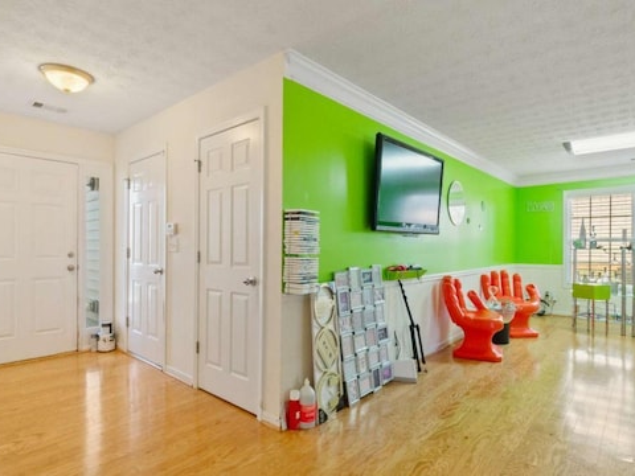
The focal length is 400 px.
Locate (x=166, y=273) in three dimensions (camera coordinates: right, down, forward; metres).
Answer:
(-1.42, 0.33, 3.73)

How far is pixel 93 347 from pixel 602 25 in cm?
529

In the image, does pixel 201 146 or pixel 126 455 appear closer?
pixel 126 455

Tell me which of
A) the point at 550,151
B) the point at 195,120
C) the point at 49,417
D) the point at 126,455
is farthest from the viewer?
the point at 550,151

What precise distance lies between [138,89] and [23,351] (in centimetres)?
288

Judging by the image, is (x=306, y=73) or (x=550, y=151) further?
(x=550, y=151)

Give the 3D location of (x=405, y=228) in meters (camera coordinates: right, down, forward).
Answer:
(0.85, -0.10, 3.82)

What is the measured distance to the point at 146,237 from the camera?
160 inches

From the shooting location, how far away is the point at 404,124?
155 inches

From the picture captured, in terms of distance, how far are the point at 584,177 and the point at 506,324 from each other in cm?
324

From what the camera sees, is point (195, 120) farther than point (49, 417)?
Yes

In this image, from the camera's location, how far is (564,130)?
14.0 feet

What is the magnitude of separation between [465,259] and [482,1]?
143 inches

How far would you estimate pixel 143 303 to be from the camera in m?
4.08

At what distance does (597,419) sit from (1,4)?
458 centimetres

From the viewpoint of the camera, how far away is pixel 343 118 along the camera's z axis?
10.5ft

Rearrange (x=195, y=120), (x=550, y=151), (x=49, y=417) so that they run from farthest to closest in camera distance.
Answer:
(x=550, y=151)
(x=195, y=120)
(x=49, y=417)

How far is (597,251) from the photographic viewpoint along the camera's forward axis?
6.34 meters

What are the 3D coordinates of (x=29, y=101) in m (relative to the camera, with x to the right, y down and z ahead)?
(-2.60, -1.24, 3.62)

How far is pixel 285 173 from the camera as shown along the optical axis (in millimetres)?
2721

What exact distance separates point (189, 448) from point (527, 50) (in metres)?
3.34

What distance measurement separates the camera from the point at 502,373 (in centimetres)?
378

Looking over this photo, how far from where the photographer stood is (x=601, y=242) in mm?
6313
